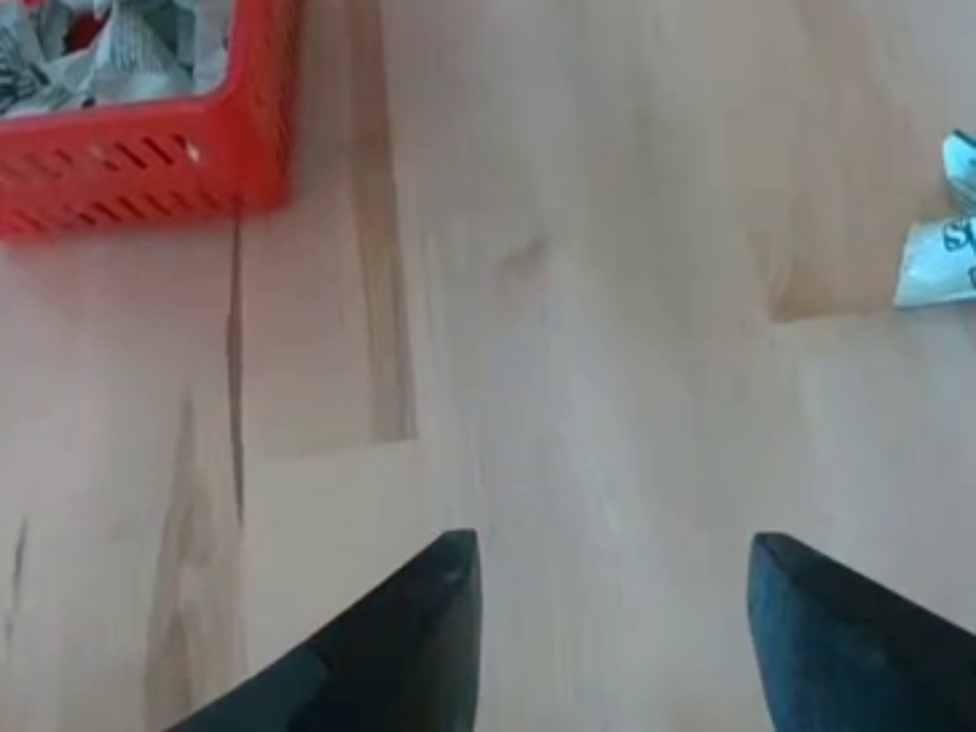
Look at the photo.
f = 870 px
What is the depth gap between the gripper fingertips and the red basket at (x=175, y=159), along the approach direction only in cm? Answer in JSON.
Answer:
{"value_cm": 11.2}
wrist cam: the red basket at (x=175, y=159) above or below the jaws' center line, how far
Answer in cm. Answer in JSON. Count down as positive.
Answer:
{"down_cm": -4.4}
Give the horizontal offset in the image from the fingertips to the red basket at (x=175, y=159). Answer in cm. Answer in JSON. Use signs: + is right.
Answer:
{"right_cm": -9.5}
